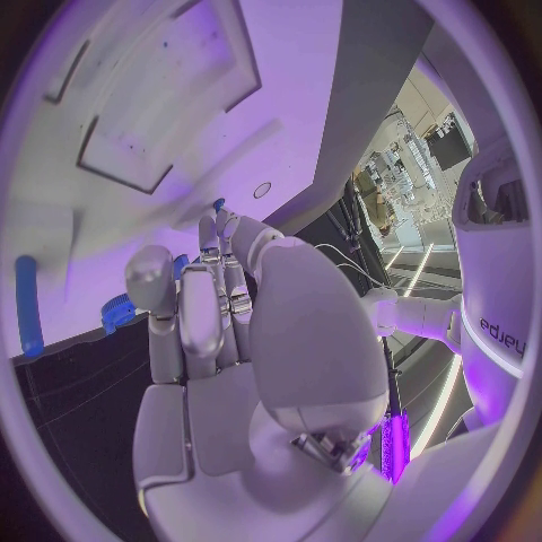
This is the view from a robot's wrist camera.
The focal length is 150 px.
In three-dimensional space, how far apart are the spot at pixel (x=343, y=173) and the spot at pixel (x=350, y=138) (m)? Just the number. 0.14
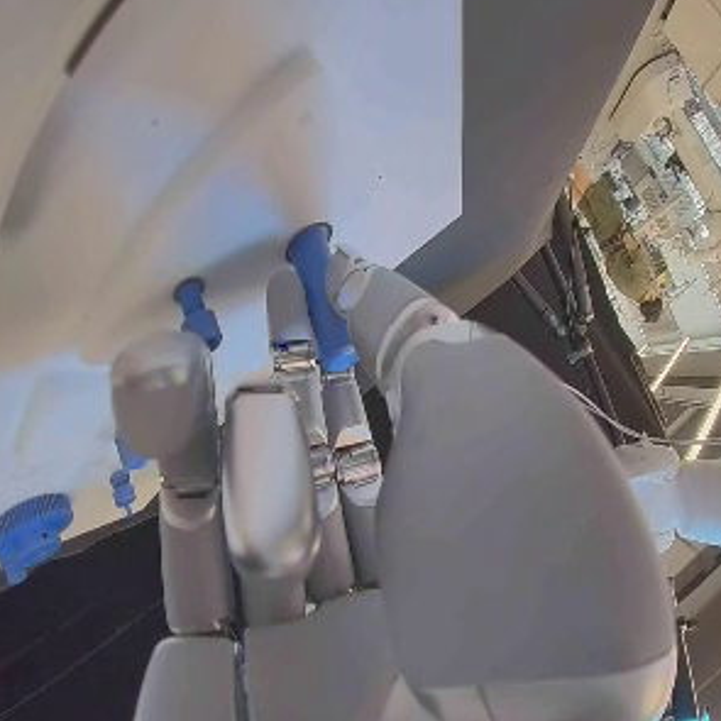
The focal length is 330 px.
In three-dimensional space, how far apart are the spot at pixel (x=277, y=91) and the spot at pixel (x=541, y=213) (m)? Just the number. 0.37
